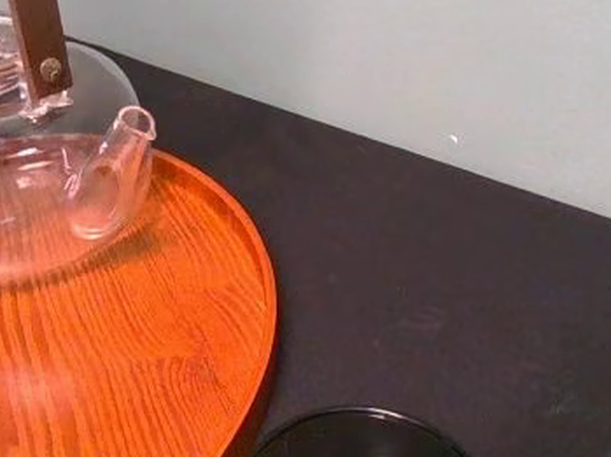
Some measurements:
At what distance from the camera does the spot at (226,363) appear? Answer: Approximately 0.28m.
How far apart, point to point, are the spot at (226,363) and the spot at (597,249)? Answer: The distance is about 0.20m.
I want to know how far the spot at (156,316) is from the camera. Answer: About 0.30m.
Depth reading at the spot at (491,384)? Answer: The spot at (491,384) sits about 0.27m away.
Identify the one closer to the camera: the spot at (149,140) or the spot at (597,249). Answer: Should be the spot at (149,140).
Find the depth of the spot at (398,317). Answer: The camera is 0.31m from the spot at (398,317).
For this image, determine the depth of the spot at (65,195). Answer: Roughly 0.30m from the viewpoint.
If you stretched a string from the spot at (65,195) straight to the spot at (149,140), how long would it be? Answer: My estimate is 0.05m.
